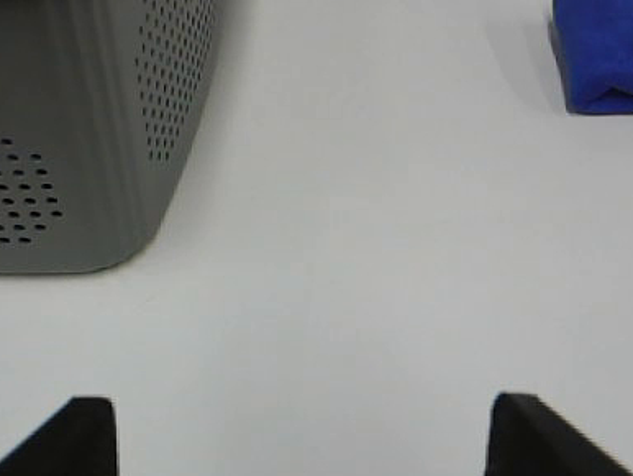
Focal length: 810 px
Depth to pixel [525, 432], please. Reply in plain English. Somewhere near 10.4 centimeters.
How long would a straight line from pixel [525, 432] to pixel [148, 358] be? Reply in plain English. Roughly 33.4 centimeters.
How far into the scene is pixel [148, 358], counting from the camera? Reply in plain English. It's about 41.6 centimeters away.
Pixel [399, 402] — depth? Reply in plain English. Close to 40.3 centimeters.
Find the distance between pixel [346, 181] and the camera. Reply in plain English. That's 50.1 centimeters.
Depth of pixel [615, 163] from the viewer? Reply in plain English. Maybe 51.3 centimeters.
